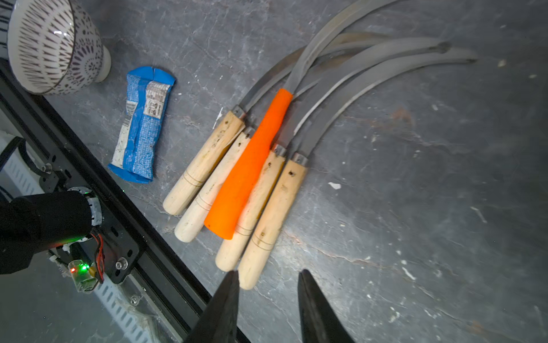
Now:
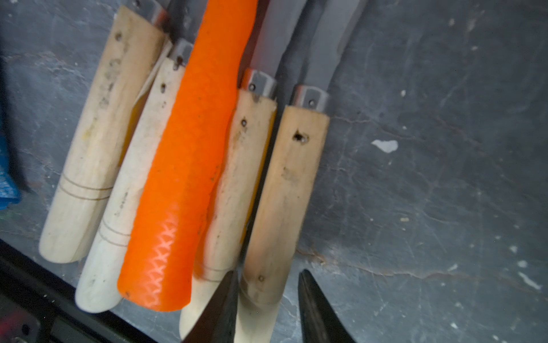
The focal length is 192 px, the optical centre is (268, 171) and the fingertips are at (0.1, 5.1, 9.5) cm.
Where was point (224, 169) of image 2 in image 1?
[257, 181]
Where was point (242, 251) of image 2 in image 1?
[257, 221]
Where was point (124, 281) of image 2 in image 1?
[208, 220]
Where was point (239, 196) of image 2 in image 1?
[261, 194]
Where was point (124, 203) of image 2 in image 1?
[211, 189]
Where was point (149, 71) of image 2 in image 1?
[233, 136]
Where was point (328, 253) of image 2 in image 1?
[302, 238]
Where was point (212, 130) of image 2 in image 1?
[256, 165]
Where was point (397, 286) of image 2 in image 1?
[337, 265]
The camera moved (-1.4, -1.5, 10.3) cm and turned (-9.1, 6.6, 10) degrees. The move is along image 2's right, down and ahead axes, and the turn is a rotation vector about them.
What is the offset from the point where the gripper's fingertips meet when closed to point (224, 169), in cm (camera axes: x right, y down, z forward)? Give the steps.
Match in image 1: (257, 181)
Lens distortion: small
Corrected for the turn = (257, 181) rotated by (9.1, -6.6, -10) degrees = (234, 154)
Parallax in y = 154 - 169 = -15 px
Pixels from centre = 154 - 171 = -17 px
Depth = (focal length * move down - pixels from centre * move ahead) / parallax = (192 * (-1.5) - (-17) * 10.3) / (-15) = (-288 - (-175.1)) / (-15) = -112.9 / (-15) = 7.5 cm
Right of the camera = (x - centre x) * depth / focal length = (224 - 268) * 7.5 / 192 = -1.7 cm
Down from the camera = (y - centre y) * depth / focal length = (169 - 171) * 7.5 / 192 = -0.1 cm
From the fingertips = (right, down, depth) - fingertips = (-1.7, -0.1, 7.5) - (0.1, 5.1, 9.5) = (-1.8, -5.2, -2.0) cm
Between the fingers? no
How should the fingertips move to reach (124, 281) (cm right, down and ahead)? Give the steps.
Match in image 1: (208, 220)
Lens distortion: small
Corrected for the turn = (208, 220) rotated by (9.1, -6.6, -10) degrees = (192, 202)
Parallax in y = 202 - 281 = -79 px
Pixels from centre = 202 - 171 = 31 px
Depth = (focal length * move down - pixels from centre * move ahead) / parallax = (192 * (-1.5) - 31 * 10.3) / (-79) = (-288 - 319.3) / (-79) = -607.3 / (-79) = 7.7 cm
Right of the camera ~ -5.8 cm
Down from the camera ~ 4.1 cm
From the fingertips = (right, down, depth) - fingertips = (-5.8, 4.1, 7.7) - (0.1, 5.1, 9.5) = (-5.9, -1.0, -1.8) cm
Between the fingers? no
